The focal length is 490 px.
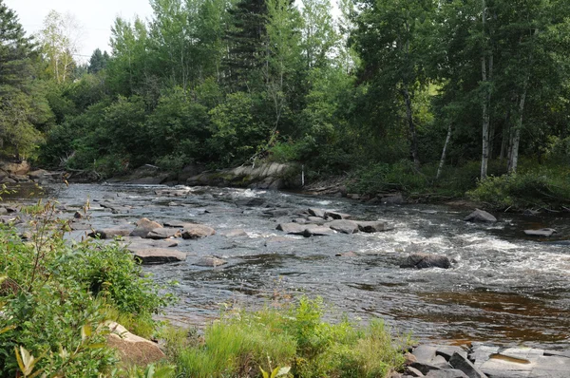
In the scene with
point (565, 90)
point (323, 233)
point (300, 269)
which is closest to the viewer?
point (300, 269)

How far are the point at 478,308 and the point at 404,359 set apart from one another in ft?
12.1

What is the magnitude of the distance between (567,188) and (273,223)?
1204 cm

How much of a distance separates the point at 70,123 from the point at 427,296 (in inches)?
2073

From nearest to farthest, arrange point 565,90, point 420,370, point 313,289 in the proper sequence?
1. point 420,370
2. point 313,289
3. point 565,90

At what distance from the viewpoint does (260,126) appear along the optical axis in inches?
1553

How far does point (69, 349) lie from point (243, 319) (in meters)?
2.55

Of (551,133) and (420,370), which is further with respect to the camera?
(551,133)

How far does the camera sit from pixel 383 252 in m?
13.5

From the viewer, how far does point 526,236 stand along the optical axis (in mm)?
15484

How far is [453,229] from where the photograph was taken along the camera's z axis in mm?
17156

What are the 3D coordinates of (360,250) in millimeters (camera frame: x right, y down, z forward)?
(2123, 1722, 13742)

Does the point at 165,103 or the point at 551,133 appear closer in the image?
the point at 551,133

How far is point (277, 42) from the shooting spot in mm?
40594

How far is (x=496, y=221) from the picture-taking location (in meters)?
18.6

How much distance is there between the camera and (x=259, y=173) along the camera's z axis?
35.7 m

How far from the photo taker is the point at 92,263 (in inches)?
241

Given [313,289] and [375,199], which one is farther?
[375,199]

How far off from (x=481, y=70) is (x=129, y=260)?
22357 millimetres

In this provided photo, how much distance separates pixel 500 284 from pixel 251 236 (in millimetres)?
8006

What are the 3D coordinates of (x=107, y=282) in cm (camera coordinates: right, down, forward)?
(-206, 109, 567)

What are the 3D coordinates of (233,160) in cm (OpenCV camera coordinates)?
(-421, -228, 3975)

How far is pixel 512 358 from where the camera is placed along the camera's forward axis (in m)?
5.95
